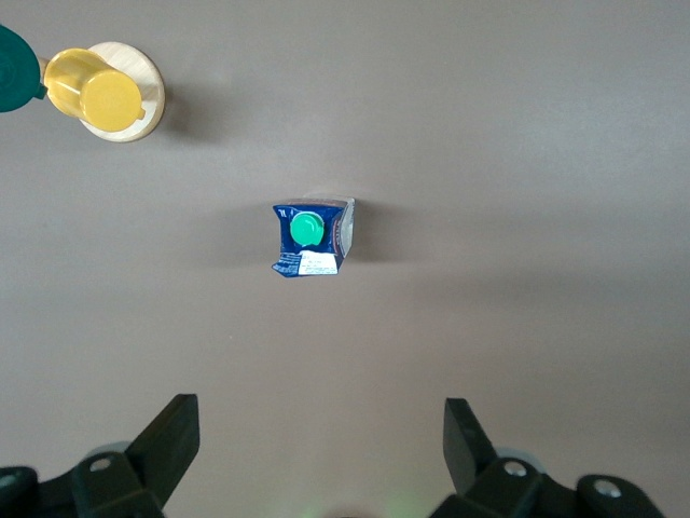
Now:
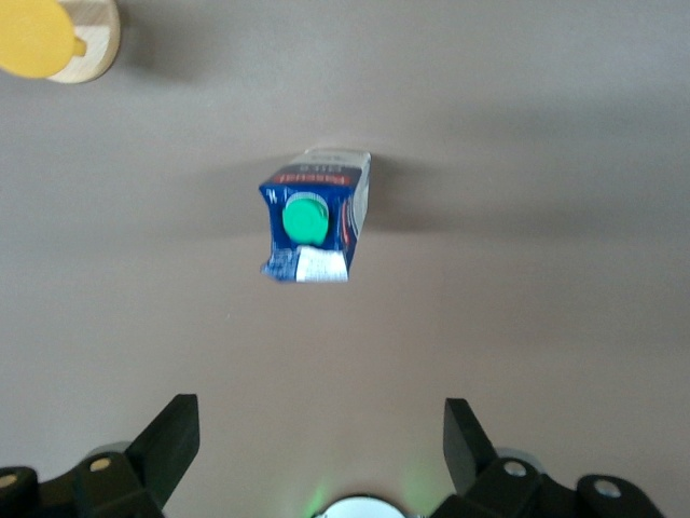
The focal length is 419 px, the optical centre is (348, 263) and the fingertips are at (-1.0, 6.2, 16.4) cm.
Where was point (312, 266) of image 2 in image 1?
[310, 264]
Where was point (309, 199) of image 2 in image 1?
[310, 214]
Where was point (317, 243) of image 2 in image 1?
[315, 245]
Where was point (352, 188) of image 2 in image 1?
[340, 210]
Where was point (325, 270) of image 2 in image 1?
[320, 267]
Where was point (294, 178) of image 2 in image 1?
[298, 203]
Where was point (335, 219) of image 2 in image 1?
[329, 230]
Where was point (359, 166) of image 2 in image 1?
[346, 201]
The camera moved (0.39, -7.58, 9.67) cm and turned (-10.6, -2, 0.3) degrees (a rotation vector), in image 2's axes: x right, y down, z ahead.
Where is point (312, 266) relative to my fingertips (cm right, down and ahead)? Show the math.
In image 1: (310, 264)
Lens distortion: small
Corrected for the turn = (310, 264) rotated by (10.6, 2, -0.3) degrees = (324, 186)
Disparity in y = 186 - 266 = -80 px
Pixels from centre = 186 - 263 = -77 px
Depth = (focal length × move down - pixels from centre × move ahead) / disparity = (419 × (-7.58) - (-77) × 9.67) / (-80) = (-3176.02 - (-744.59)) / (-80) = -2431.43 / (-80) = 30.4 cm
Right of the camera = (x - centre x) × depth / focal length = (312 - 348) × 30.4 / 419 = -2.6 cm
Down from the camera = (y - centre y) × depth / focal length = (266 - 263) × 30.4 / 419 = 0.2 cm
From the fingertips = (right, down, depth) - fingertips = (-2.6, 0.2, 30.4) - (-1.0, 6.2, 16.4) = (-1.6, -6.0, 14.0) cm
Between the fingers? no
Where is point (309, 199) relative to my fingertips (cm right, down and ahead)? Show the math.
In image 1: (310, 214)
Lens distortion: small
Corrected for the turn = (310, 214) rotated by (10.6, 2, -0.3) degrees = (323, 133)
Disparity in y = 133 - 199 = -66 px
Pixels from centre = 133 - 263 = -130 px
Depth = (focal length × move down - pixels from centre × move ahead) / disparity = (419 × (-7.58) - (-130) × 9.67) / (-66) = (-3176.02 - (-1257.1)) / (-66) = -1918.92 / (-66) = 29.1 cm
Right of the camera = (x - centre x) × depth / focal length = (309 - 348) × 29.1 / 419 = -2.7 cm
Down from the camera = (y - centre y) × depth / focal length = (199 - 263) × 29.1 / 419 = -4.4 cm
From the fingertips = (right, down, depth) - fingertips = (-2.7, -4.4, 29.1) - (-1.0, 6.2, 16.4) = (-1.7, -10.6, 12.7) cm
Between the fingers? no
